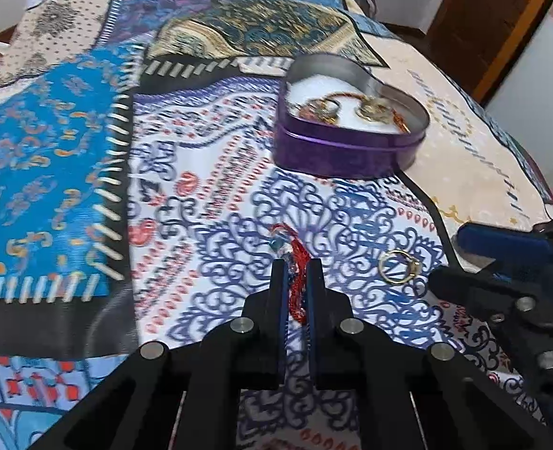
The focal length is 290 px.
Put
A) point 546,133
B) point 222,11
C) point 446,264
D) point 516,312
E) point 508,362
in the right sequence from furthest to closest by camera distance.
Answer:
point 546,133 > point 222,11 > point 446,264 > point 508,362 > point 516,312

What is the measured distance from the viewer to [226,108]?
0.184 metres

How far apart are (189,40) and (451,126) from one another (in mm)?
245

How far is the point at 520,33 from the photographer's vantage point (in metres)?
0.622

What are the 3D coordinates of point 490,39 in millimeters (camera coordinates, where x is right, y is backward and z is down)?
(1273, -1128, -1083)

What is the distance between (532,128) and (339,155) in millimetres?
1182

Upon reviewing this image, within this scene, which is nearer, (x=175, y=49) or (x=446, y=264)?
(x=446, y=264)

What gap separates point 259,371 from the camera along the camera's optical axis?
0.071 metres

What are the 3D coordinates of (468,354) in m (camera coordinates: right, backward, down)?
(0.090, -0.109, 0.066)

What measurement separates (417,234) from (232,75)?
170mm

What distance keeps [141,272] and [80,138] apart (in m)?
0.109

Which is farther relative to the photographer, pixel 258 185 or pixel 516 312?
pixel 258 185

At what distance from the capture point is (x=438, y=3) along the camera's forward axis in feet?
4.571

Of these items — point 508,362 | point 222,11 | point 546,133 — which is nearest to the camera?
point 508,362

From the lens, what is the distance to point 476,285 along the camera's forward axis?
9.8 cm

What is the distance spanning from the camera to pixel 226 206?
0.502 feet

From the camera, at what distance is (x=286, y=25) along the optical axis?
0.248m

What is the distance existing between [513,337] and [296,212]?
0.116m

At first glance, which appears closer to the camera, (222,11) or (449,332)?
(449,332)

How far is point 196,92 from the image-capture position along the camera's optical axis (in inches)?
7.54

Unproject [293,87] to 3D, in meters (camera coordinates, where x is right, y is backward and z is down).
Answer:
(0.010, -0.170, -0.086)

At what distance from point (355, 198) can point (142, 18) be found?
0.452 metres

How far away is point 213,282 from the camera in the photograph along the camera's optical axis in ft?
0.449
